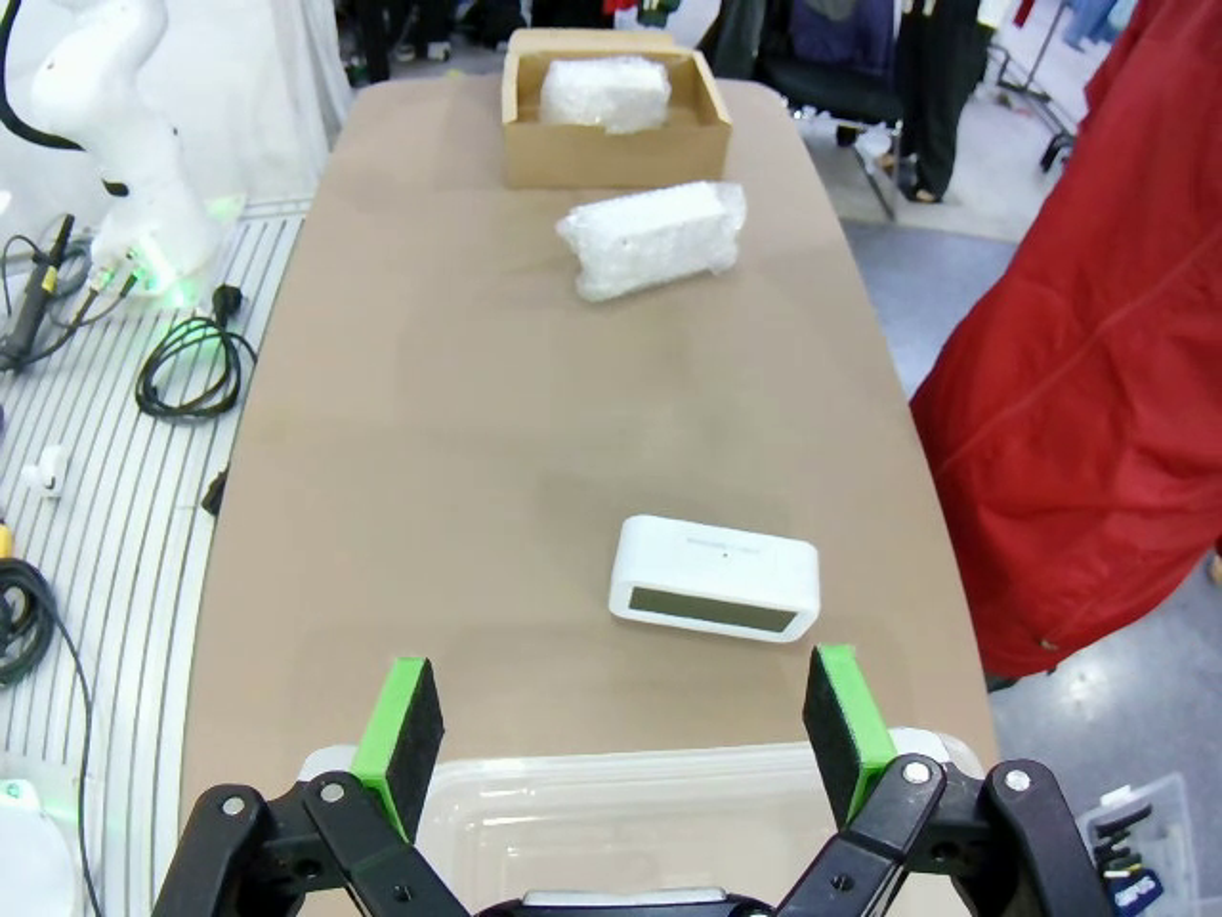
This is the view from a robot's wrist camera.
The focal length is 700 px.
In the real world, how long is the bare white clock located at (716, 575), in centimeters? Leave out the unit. 13
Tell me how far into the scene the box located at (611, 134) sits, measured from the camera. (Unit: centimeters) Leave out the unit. 67
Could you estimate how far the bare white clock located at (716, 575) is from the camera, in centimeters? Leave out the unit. 43
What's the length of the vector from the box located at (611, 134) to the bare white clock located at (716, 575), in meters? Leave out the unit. 0.49
